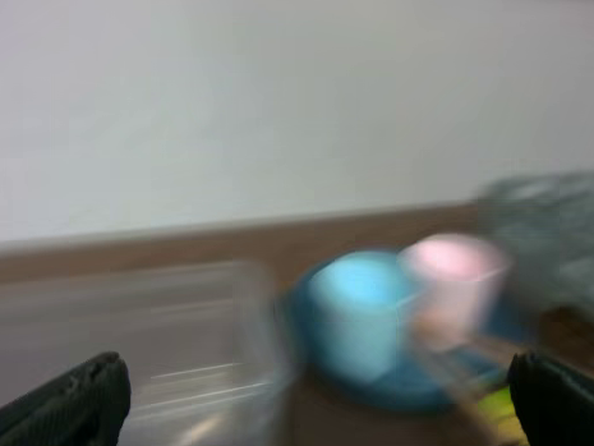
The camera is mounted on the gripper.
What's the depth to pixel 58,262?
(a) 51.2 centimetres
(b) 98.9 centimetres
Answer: (a)
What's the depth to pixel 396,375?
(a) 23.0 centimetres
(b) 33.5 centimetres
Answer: (b)
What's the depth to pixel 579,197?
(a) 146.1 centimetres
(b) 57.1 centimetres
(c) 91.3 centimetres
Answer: (b)
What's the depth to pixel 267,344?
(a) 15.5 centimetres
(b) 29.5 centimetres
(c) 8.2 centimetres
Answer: (b)
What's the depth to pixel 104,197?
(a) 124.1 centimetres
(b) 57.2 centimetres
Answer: (b)
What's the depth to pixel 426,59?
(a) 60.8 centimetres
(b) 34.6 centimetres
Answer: (a)
